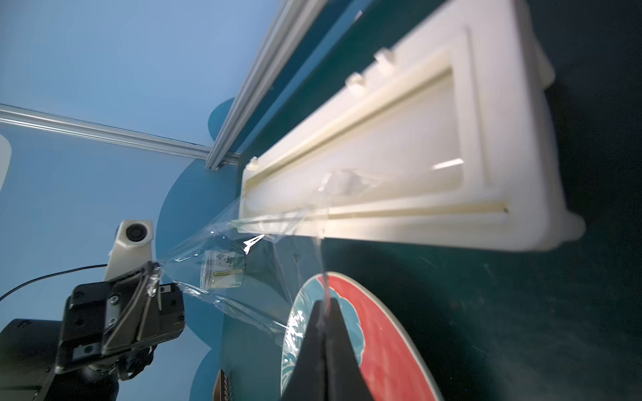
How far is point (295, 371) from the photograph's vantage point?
0.06 meters

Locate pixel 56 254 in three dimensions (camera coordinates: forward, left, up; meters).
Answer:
(0.551, 0.647, -0.141)

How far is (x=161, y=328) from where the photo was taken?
23.4 cm

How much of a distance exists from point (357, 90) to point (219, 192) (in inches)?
28.49

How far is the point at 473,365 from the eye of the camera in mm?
132

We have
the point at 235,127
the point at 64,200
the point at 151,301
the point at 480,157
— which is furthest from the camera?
the point at 64,200

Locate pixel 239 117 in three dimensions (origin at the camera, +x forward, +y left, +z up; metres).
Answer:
(0.458, 0.163, 0.143)

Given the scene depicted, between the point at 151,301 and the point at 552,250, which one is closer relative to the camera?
the point at 552,250

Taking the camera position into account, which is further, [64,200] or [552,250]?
[64,200]

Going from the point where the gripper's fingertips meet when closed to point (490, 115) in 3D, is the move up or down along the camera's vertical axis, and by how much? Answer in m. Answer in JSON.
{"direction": "up", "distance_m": 0.075}

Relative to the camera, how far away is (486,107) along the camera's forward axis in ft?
0.25

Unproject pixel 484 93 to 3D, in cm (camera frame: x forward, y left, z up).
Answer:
(7.7, -5.6, 3.2)

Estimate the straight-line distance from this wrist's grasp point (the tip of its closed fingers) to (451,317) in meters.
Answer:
0.10

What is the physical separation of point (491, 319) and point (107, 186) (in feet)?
2.78

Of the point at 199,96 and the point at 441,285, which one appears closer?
the point at 441,285

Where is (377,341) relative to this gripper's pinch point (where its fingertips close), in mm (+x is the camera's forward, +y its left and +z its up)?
(78, -44, -56)

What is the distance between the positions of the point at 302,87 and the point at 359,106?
0.28m

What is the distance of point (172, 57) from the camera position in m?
0.40

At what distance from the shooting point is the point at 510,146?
0.228ft

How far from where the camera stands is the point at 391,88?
11.6 centimetres

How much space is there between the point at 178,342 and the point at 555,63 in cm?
89.3

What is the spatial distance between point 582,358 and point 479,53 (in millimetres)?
131

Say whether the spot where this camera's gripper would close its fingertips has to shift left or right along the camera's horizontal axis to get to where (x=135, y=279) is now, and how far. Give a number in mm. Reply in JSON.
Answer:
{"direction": "left", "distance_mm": 183}

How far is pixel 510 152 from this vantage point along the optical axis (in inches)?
2.74

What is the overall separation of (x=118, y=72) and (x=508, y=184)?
2.010ft

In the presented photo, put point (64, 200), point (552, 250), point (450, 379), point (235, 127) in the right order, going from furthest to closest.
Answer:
1. point (64, 200)
2. point (235, 127)
3. point (450, 379)
4. point (552, 250)

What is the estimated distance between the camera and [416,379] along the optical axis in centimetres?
13.7
